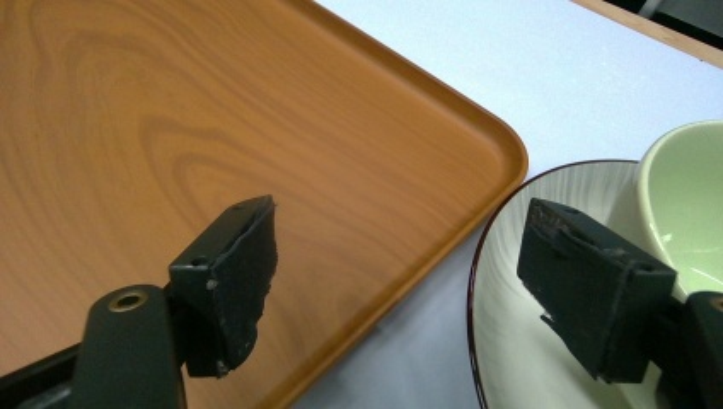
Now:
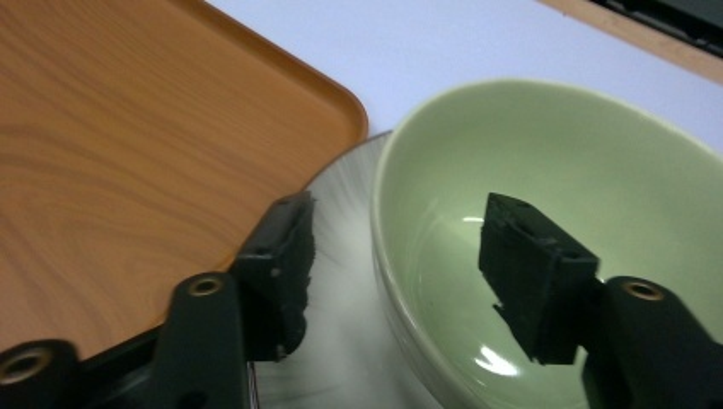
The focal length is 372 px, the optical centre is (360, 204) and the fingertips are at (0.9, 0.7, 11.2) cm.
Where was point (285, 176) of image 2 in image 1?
[449, 201]
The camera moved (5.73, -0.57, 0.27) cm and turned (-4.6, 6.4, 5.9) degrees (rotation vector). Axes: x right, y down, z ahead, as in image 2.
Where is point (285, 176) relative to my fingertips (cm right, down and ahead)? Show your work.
Same point in image 1: (449, 201)
Lens distortion: small
With the camera's turn undone = (449, 201) rotated by (4.6, -6.4, -5.9) degrees = (404, 165)
Disparity in x = 404 - 285 = 119 px
Pixels from centre = 404 - 360 = 44 px
Depth = (focal length * move right - pixels from centre * move ahead) / disparity = (372 * 5.73 - 44 * 0.27) / 119 = (2131.56 - 11.88) / 119 = 2119.68 / 119 = 17.8 cm
Right of the camera = (x - centre x) * depth / focal length = (285 - 360) * 17.8 / 372 = -3.6 cm
Down from the camera = (y - centre y) * depth / focal length = (176 - 204) * 17.8 / 372 = -1.3 cm
From the fingertips = (right, down, depth) - fingertips = (-3.6, -1.3, 17.8) - (0.9, 0.7, 11.2) = (-4.5, -2.0, 6.6) cm
Would the fingertips close on that exact spot? no
